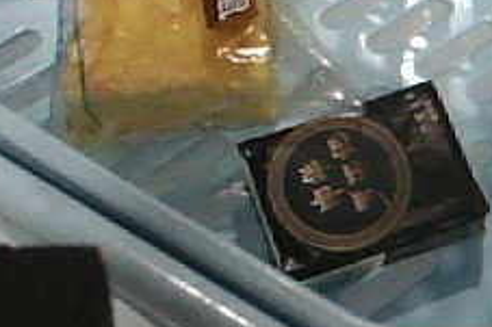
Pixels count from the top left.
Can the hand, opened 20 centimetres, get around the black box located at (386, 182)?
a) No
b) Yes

b)

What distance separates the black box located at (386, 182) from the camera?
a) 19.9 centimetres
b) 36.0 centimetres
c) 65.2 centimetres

b)

